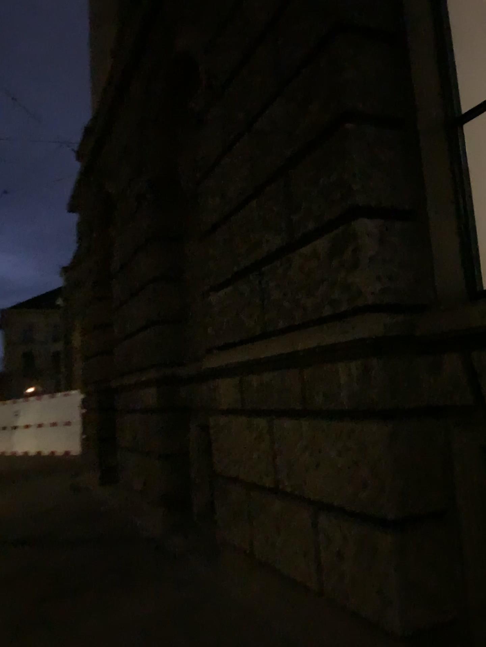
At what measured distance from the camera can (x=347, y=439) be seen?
281 centimetres

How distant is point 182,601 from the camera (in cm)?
393

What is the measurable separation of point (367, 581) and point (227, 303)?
2203mm

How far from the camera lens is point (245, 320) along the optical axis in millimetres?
3898

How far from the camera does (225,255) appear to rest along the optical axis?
421 cm

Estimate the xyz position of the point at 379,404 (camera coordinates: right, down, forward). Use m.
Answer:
(0.68, 0.44, 2.69)

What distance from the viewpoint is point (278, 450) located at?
11.4ft

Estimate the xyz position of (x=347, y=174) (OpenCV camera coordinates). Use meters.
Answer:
(0.56, -0.76, 2.88)

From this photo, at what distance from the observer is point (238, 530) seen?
4.08 metres

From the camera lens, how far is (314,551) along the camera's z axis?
3088 mm

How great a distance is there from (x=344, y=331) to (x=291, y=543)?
4.61 feet

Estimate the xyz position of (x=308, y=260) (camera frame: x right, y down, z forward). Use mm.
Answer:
(390, -328, 3162)

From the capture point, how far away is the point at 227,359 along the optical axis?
4.11 meters

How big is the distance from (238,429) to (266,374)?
70cm

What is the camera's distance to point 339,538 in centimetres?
288

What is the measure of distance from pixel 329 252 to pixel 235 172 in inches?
54.8
